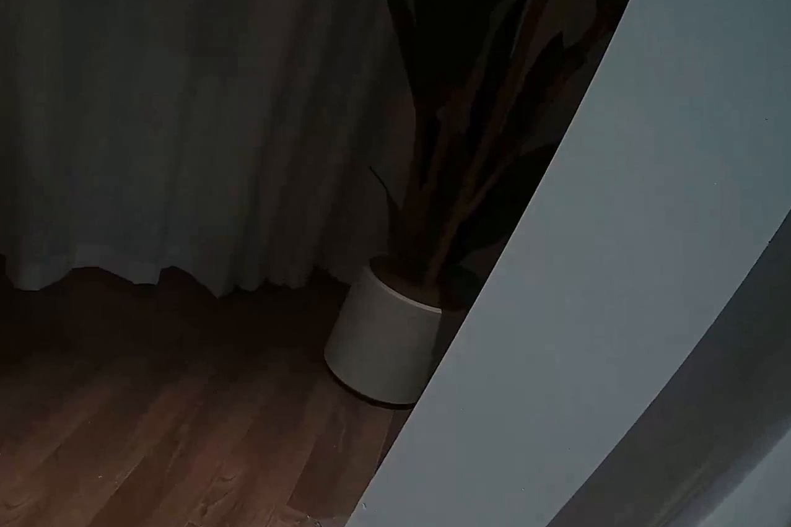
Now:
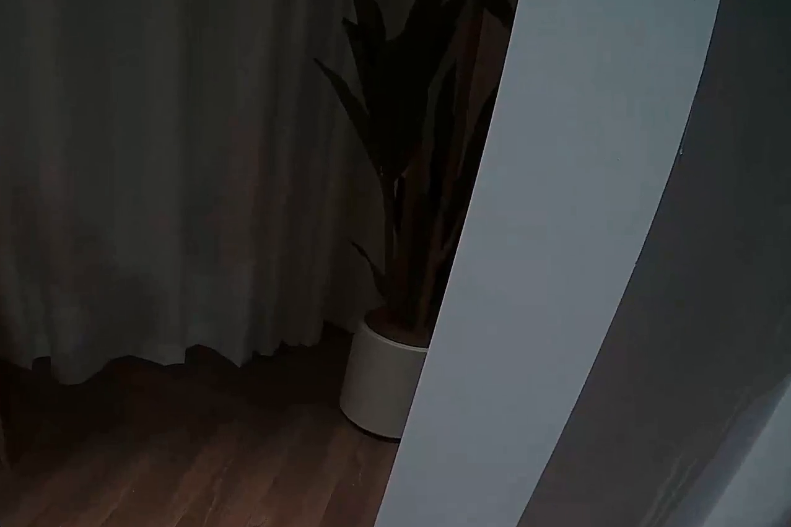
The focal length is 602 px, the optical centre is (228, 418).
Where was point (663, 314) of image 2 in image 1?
[761, 310]
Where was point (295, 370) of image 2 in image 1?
[277, 311]
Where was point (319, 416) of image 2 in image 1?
[298, 365]
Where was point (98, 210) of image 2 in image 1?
[86, 89]
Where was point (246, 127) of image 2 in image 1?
[272, 23]
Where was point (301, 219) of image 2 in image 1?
[312, 144]
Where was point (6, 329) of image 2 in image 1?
out of view
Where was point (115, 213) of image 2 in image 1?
[105, 96]
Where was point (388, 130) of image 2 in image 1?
[436, 55]
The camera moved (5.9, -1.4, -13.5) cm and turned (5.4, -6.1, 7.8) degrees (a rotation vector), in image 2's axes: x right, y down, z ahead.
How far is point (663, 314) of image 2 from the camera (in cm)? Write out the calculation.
Same point in image 1: (761, 310)
Lens distortion: too large to triangulate
Depth ~ 53.5 cm
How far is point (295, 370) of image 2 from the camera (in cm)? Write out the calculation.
Same point in image 1: (277, 311)
Lens distortion: small
With the camera's turn undone = (277, 311) rotated by (-5.4, 6.1, -7.8) degrees = (330, 358)
Disparity in x = 330 - 295 = 35 px
Pixels from centre = 330 - 228 = 102 px
Depth = (focal length * move right - pixels from centre * move ahead) / disparity = (602 * 5.9 - 102 * (-13.5)) / 35 = (3551.8 - (-1377)) / 35 = 4928.8 / 35 = 140.8 cm
